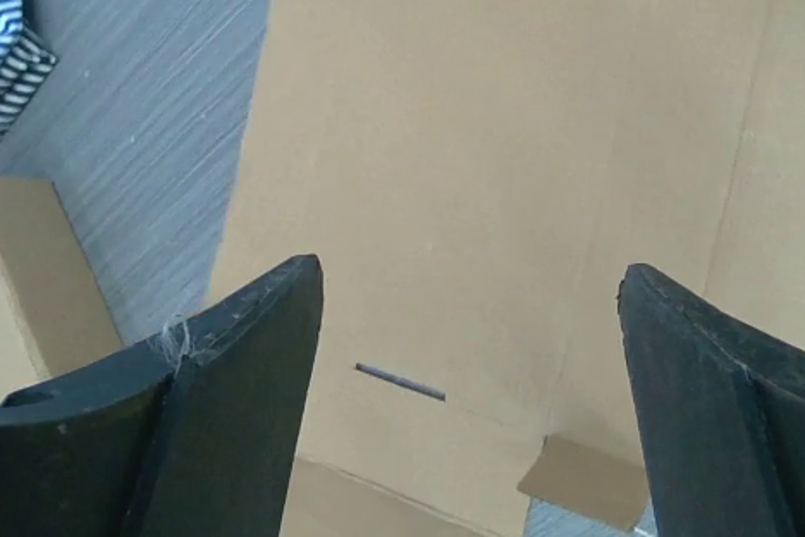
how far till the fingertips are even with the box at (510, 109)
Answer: approx. 19.6 cm
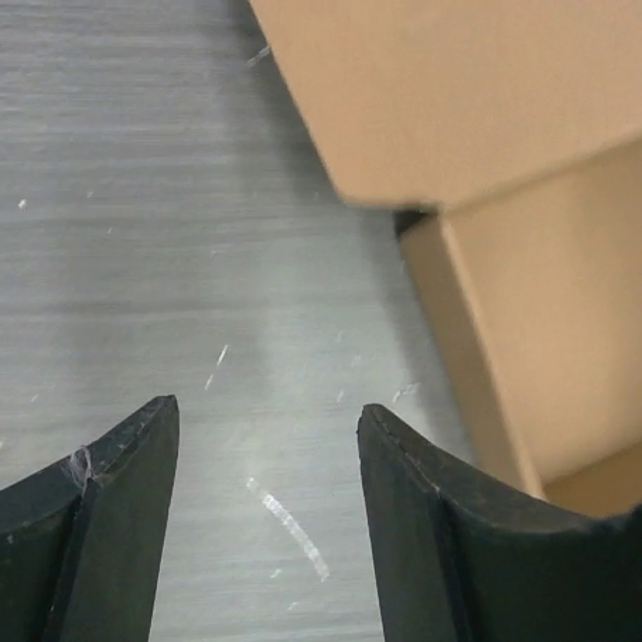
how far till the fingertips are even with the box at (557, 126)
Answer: approx. 17.7 cm
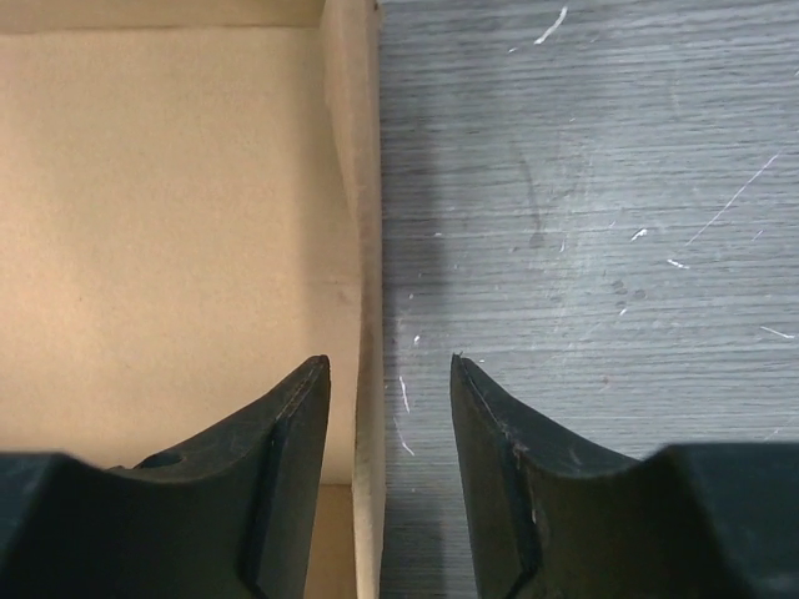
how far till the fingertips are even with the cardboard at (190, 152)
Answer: approx. 6.5 cm
